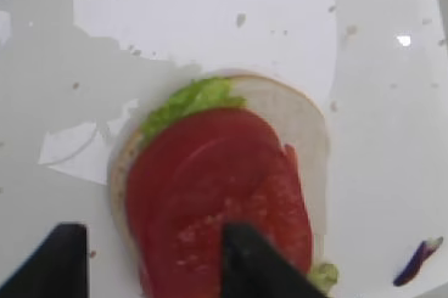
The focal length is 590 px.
<question>How far ahead along the tool axis is the lettuce leaf at (202, 95) from the TCP? [millimetres]</question>
<answer>95 millimeters</answer>
<question>Calculate the end-effector-frame translation, excluding approach, that aligns the gripper with the lettuce leaf at (202, 95). [millimetres]</question>
<answer>18 millimeters to the right, 5 millimeters up</answer>
<question>What is the lateral distance, with direction, from the gripper tips to the tomato slice at (202, 180)? [millimetres]</question>
<answer>17 millimeters to the right</answer>
<question>Please report the distance between the lens and the tomato slice at (202, 180). [millimetres]</question>
<answer>200 millimeters</answer>
